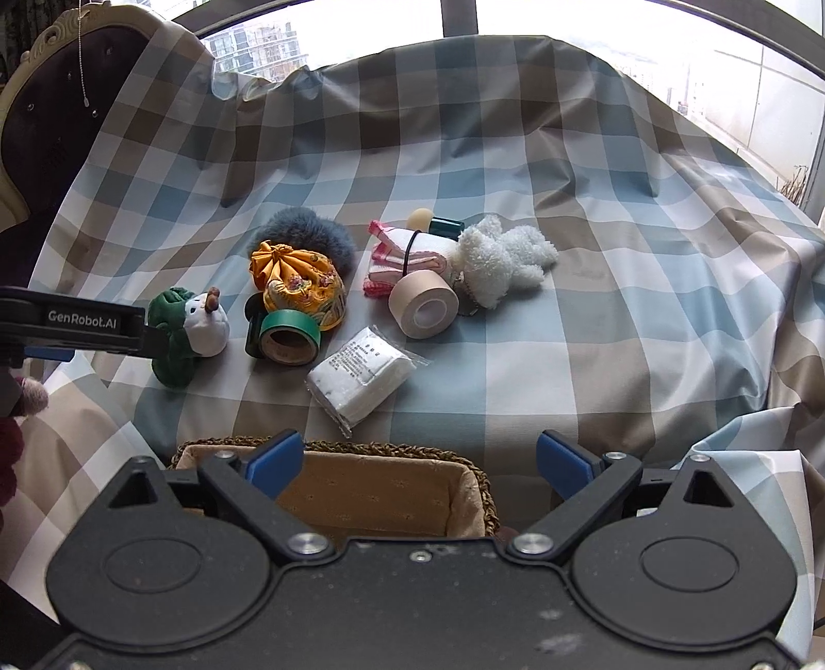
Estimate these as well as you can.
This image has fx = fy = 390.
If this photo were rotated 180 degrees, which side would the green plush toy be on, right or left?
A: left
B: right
B: right
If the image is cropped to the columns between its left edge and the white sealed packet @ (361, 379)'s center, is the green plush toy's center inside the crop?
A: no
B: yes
B: yes
